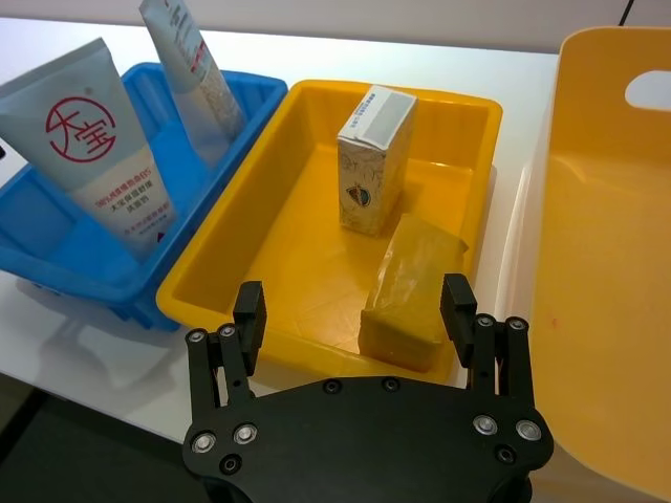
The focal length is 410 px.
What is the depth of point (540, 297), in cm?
29.8
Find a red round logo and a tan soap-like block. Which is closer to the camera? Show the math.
Red round logo: pixel (80, 126), depth ≈ 21.9 cm
Tan soap-like block: pixel (402, 332), depth ≈ 18.7 cm
Compare the depths: 18.7 < 21.9
Answer: tan soap-like block
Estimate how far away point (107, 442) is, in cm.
102.8
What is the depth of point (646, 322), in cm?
27.9
